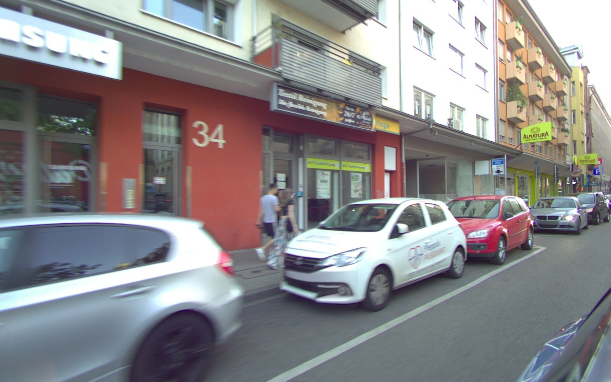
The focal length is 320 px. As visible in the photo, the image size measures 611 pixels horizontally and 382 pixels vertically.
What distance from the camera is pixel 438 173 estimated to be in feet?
78.0

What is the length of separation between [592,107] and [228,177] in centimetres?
6393

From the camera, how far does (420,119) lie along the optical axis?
11.7 metres

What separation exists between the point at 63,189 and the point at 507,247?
9.27 m

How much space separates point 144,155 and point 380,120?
710 centimetres

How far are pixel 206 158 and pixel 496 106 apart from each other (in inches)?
835

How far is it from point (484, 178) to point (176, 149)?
69.2 feet

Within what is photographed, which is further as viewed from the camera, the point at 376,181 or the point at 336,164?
the point at 376,181

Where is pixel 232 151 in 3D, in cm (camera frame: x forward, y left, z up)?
(788, 171, 87)

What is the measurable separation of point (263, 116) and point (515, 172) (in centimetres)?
2304

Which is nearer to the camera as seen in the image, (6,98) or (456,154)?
(6,98)

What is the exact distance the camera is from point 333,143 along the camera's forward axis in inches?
428

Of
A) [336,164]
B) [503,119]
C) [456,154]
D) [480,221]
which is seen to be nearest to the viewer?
[480,221]

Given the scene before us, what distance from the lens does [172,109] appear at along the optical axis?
23.8 ft

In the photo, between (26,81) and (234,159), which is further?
(234,159)

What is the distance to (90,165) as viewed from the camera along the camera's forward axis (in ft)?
20.6

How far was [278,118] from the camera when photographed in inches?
349

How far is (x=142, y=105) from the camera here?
6564 mm

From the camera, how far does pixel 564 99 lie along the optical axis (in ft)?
120

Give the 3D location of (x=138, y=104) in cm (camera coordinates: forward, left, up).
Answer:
(648, 335, 163)

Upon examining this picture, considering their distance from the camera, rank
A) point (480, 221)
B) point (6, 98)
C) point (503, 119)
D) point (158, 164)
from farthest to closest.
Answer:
1. point (503, 119)
2. point (158, 164)
3. point (480, 221)
4. point (6, 98)

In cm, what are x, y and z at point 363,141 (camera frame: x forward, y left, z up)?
(1169, -232, 163)

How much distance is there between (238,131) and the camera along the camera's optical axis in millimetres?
8002
